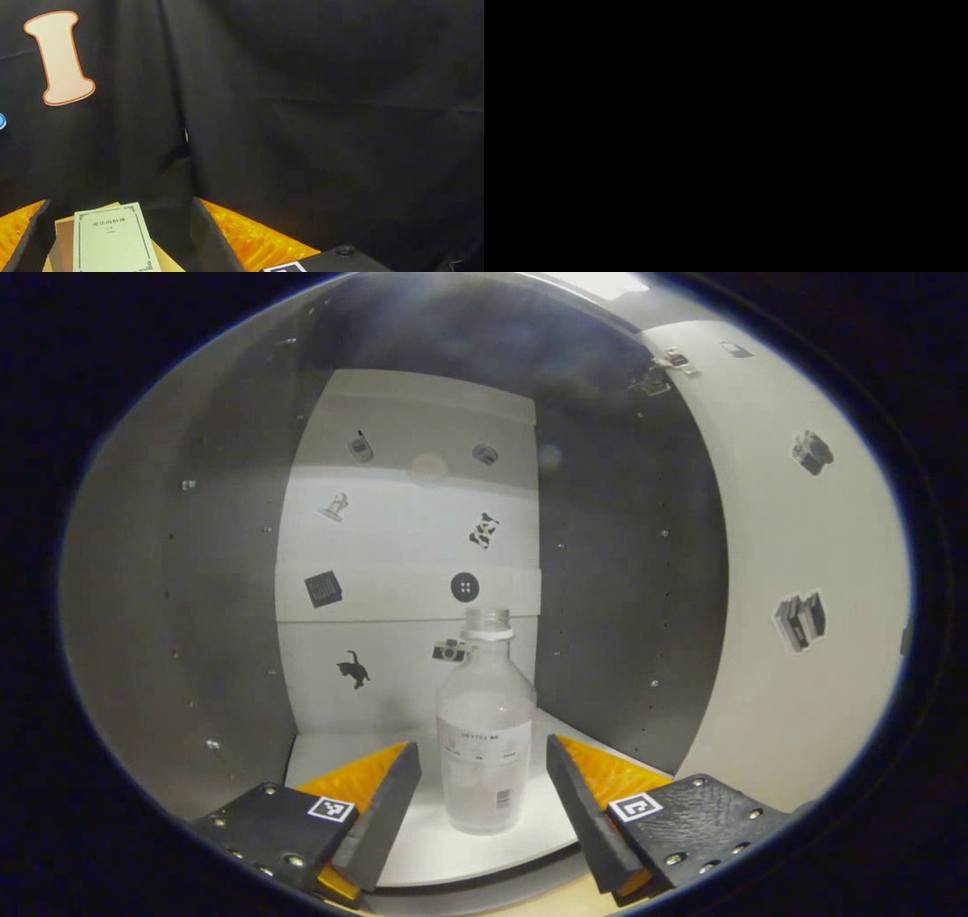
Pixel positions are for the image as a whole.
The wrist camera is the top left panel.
Tell me the distance from the viewpoint to pixel 319,157.
=> The camera sees pixel 319,157 at a depth of 73.6 cm.
What depth would a depth sensor at the camera report for pixel 96,132?
=> The depth of pixel 96,132 is 76.7 cm.
Which is farther away in this picture, pixel 274,212 or pixel 303,108?
=> Of the two, pixel 274,212 and pixel 303,108, the farther is pixel 274,212.
Tell me the distance from the viewpoint to pixel 167,85.
=> The depth of pixel 167,85 is 81.8 cm.
